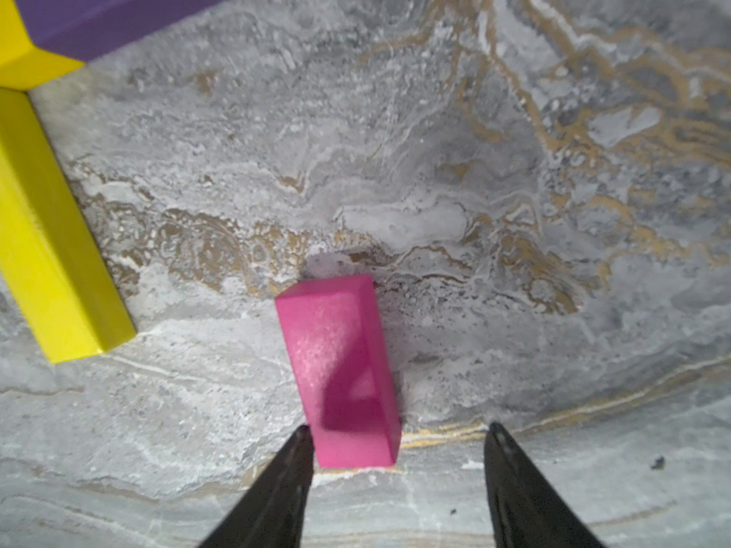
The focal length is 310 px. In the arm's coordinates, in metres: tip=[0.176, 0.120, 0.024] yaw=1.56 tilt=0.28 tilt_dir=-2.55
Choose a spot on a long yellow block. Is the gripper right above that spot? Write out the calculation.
Long yellow block: pixel (39, 227)
Where the gripper would land: (412, 401)
Gap right in the picture ~ -0.131 m
Gap up in the picture ~ 0.059 m
Picture right, in the arm's axes = (cos(yaw), sin(yaw)) = (cos(1.56), sin(1.56)) = (0.011, 1.000)
Picture up, in the arm's axes = (-sin(yaw), cos(yaw)) = (-1.000, 0.011)
Move = gap right * picture right + gap up * picture up = -0.131 * (0.011, 1.000) + 0.059 * (-1.000, 0.011) = (-0.060, -0.130) m
New position = tip + move = (0.176, 0.120) + (-0.060, -0.130) = (0.116, -0.010) m
Length of the move = sqrt((-0.060)**2 + (-0.130)**2) = 0.143 m
Lined up (within 0.02 m)? 0.143 >= 0.02, so no
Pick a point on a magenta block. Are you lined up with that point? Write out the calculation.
Magenta block: pixel (340, 370)
Where the gripper would land: (412, 401)
Gap right in the picture ~ -0.020 m
Gap up in the picture ~ 0.020 m
Picture right, in the arm's axes = (cos(yaw), sin(yaw)) = (cos(1.56), sin(1.56)) = (0.011, 1.000)
Picture up, in the arm's axes = (-sin(yaw), cos(yaw)) = (-1.000, 0.011)
Move = gap right * picture right + gap up * picture up = -0.020 * (0.011, 1.000) + 0.020 * (-1.000, 0.011) = (-0.020, -0.020) m
New position = tip + move = (0.176, 0.120) + (-0.020, -0.020) = (0.156, 0.100) m
Length of the move = sqrt((-0.020)**2 + (-0.020)**2) = 0.028 m
Lined up (within 0.02 m)? 0.028 >= 0.02, so no
